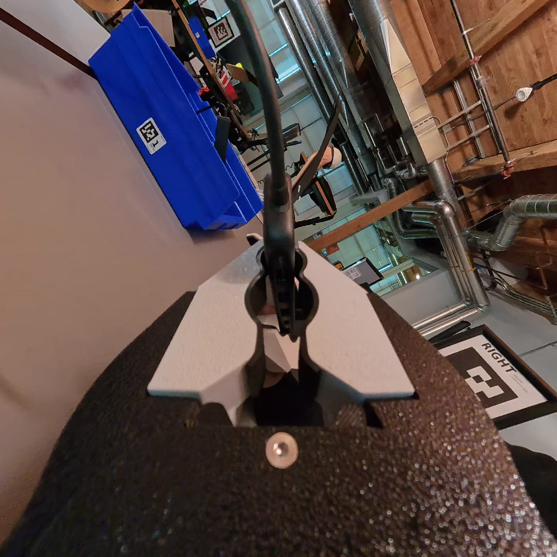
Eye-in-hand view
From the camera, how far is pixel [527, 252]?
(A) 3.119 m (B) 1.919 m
A
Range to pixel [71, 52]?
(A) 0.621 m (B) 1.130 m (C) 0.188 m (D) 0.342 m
D
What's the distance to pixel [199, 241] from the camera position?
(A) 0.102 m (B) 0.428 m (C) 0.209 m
B
